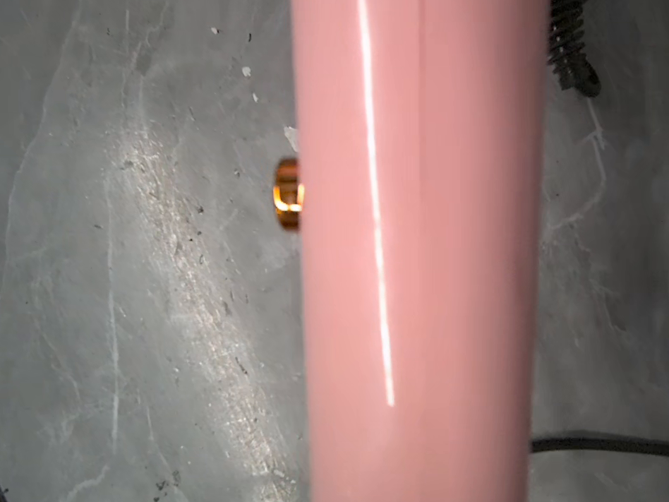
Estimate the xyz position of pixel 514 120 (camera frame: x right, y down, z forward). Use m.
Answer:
(0.021, -0.014, 0.054)

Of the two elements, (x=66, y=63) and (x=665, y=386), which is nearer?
(x=665, y=386)

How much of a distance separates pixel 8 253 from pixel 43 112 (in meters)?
0.064

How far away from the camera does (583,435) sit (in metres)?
0.210

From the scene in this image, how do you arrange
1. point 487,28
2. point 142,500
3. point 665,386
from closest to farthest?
point 487,28
point 665,386
point 142,500

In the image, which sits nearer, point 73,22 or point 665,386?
point 665,386

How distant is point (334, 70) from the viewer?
0.187 feet

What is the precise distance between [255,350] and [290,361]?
1.7cm

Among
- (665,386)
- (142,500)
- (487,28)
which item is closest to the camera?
(487,28)

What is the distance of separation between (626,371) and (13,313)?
29.3 centimetres

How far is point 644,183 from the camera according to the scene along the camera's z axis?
20.6cm

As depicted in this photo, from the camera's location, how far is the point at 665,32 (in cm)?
20.5

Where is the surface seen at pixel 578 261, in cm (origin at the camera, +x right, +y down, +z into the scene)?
(11.6, 0.5, 21.0)

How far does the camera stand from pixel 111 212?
0.792ft

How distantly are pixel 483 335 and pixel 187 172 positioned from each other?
0.204 metres

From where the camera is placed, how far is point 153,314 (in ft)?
0.783

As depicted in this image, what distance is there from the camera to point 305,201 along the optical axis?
0.210 feet

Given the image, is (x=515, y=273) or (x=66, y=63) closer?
(x=515, y=273)

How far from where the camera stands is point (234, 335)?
233 mm

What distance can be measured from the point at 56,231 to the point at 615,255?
263 millimetres

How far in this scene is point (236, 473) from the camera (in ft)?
0.765

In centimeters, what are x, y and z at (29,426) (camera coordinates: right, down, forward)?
(-14.3, 7.9, 24.7)

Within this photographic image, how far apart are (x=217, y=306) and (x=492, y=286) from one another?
7.64 inches
